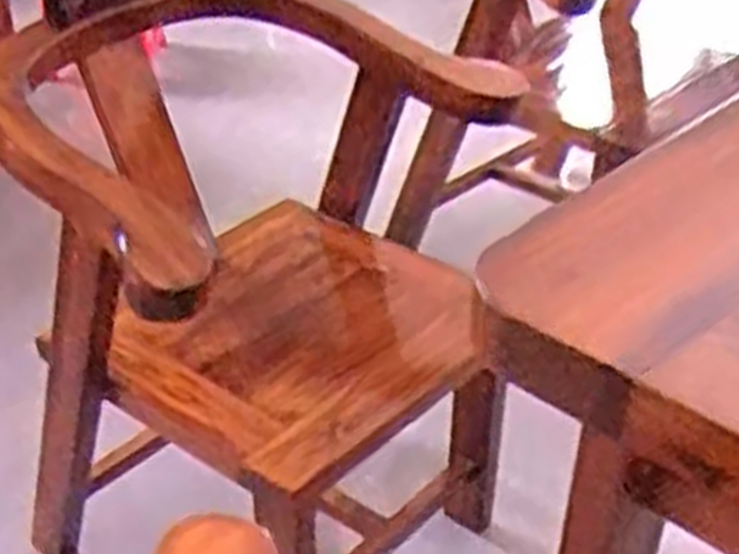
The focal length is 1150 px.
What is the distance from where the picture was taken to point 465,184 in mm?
2404

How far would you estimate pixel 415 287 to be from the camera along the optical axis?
58.98 inches

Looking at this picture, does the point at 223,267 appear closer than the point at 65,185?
No

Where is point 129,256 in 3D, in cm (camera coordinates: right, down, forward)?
(-23.1, -2.0, 109.3)

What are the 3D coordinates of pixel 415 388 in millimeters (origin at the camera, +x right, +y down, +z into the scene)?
(52, 130, 1338)

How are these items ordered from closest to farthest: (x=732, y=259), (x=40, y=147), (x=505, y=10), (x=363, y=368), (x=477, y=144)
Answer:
(x=732, y=259) → (x=40, y=147) → (x=363, y=368) → (x=505, y=10) → (x=477, y=144)

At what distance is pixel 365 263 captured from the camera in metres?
1.556

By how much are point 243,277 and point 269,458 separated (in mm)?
409

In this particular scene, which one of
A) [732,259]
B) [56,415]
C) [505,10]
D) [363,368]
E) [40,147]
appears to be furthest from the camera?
[505,10]

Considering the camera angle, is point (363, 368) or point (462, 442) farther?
point (462, 442)

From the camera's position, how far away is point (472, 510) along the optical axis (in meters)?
1.620

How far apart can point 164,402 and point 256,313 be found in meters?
0.284

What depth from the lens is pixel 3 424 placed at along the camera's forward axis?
1.595 metres

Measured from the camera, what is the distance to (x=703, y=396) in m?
0.910

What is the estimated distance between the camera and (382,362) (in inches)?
53.23

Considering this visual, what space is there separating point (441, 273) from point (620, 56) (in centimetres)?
93.2

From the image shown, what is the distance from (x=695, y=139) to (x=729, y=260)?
218mm

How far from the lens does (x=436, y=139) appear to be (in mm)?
2070

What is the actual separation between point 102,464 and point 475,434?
51.8cm

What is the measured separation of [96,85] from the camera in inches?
56.51

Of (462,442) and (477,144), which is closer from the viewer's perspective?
(462,442)

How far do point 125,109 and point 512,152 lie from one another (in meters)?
1.153

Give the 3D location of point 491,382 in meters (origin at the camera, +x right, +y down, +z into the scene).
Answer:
(0.157, 0.138, 1.499)
